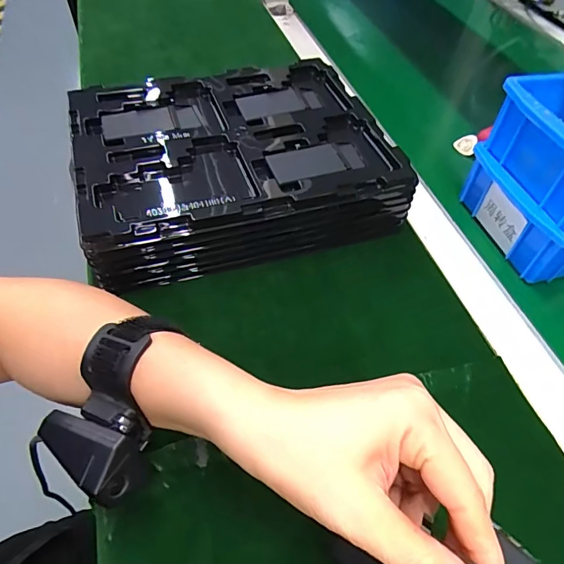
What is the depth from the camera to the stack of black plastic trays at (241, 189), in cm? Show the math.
Edges: (76, 215), (415, 171)
Real span across the view ≈ 32.1 cm
Apparent span = √((415 − 76)² + (215 − 171)²) = 342 px
Focal length ≈ 430 px
Depth = focal length × real span / apparent span = 430 × 32.1 / 342 = 40.4 cm
